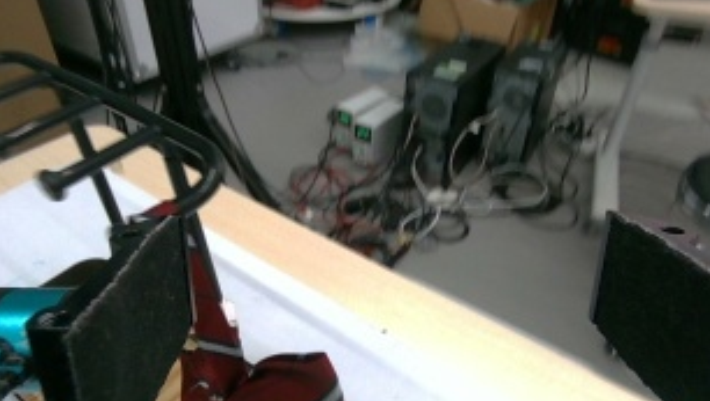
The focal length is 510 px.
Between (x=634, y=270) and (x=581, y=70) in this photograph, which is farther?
(x=581, y=70)

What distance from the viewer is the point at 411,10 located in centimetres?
298.0

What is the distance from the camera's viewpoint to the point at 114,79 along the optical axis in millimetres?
1157

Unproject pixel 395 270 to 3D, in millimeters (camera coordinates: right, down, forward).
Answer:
(105, 182, 1311)

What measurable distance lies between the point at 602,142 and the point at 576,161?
126 millimetres

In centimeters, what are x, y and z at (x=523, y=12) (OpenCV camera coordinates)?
(70.0, -78.3, 215.1)

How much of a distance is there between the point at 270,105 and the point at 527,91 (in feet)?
3.42

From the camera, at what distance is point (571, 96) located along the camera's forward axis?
2169mm

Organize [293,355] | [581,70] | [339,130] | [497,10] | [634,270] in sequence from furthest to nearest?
[581,70] → [497,10] → [339,130] → [293,355] → [634,270]

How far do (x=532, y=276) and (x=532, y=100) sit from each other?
533 mm

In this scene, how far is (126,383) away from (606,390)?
355mm

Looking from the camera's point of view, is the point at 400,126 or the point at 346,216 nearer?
the point at 346,216

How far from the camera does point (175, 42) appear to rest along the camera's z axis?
120.0 centimetres

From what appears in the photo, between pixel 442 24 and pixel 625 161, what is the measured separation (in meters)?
1.06

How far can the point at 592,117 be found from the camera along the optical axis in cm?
199.5

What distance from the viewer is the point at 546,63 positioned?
1554 mm

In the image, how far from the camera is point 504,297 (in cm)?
125.0

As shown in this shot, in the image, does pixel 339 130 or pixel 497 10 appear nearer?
pixel 339 130

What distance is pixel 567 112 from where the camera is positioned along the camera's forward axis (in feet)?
6.61

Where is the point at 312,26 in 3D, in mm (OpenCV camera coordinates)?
(-242, -971, 2846)

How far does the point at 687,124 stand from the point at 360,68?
1.37 meters

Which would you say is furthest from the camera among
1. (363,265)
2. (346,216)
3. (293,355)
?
(346,216)

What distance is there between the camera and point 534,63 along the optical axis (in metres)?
1.55
